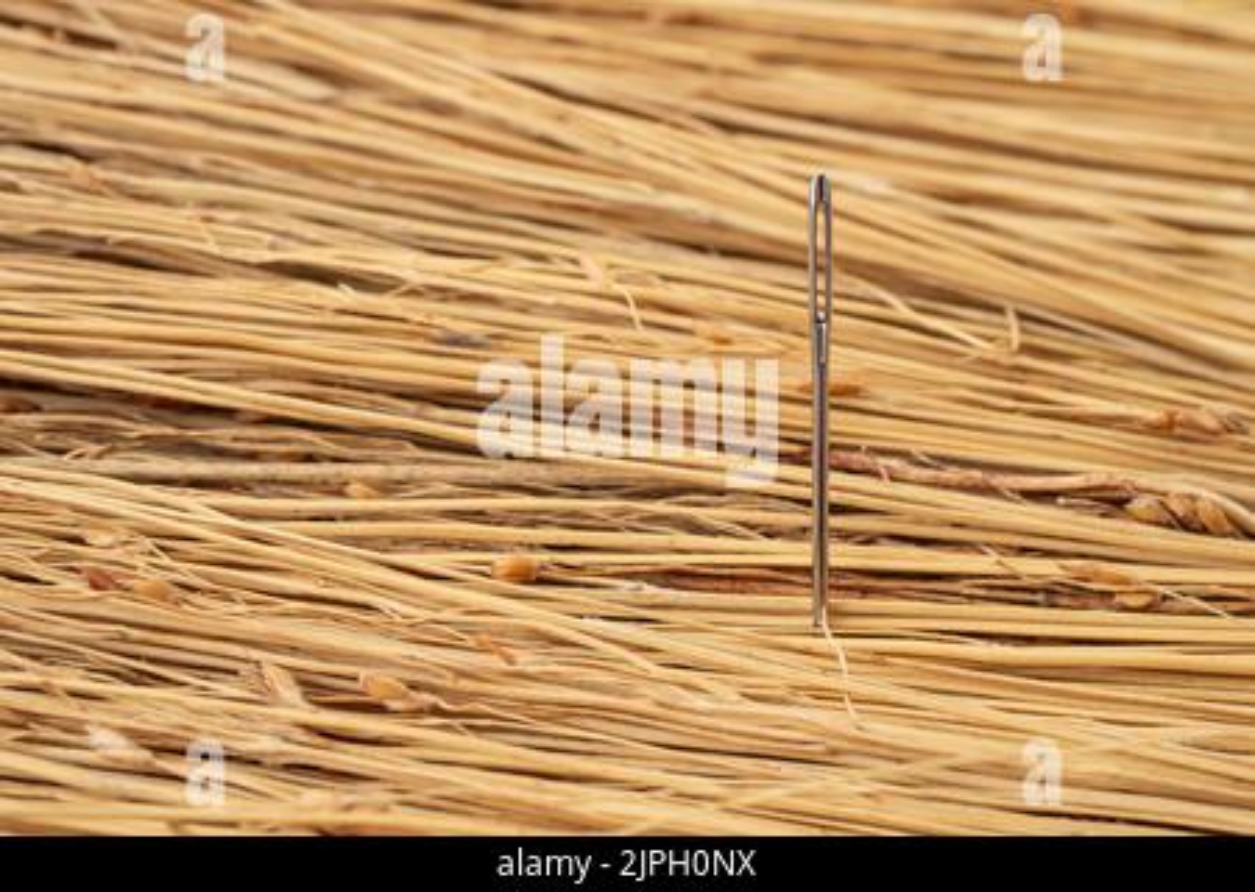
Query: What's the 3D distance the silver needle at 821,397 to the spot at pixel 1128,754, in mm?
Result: around 38mm
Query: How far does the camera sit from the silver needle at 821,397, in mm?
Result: around 237mm
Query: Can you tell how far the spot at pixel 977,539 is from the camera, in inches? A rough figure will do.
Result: around 10in
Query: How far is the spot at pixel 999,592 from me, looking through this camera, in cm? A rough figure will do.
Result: around 25cm
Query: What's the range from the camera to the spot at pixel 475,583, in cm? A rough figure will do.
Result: around 24cm
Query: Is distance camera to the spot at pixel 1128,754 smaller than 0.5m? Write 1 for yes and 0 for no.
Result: 1
